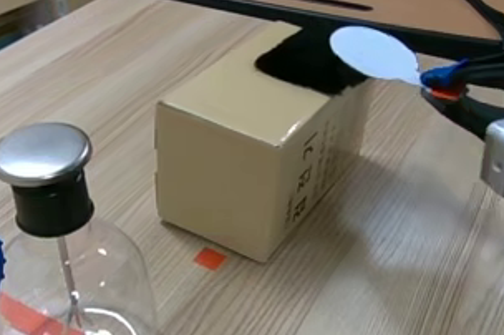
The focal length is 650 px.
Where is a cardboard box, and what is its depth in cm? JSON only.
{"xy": [254, 146], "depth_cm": 42.5}
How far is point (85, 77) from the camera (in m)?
0.70
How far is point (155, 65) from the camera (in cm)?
72.7
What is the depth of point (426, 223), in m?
0.52
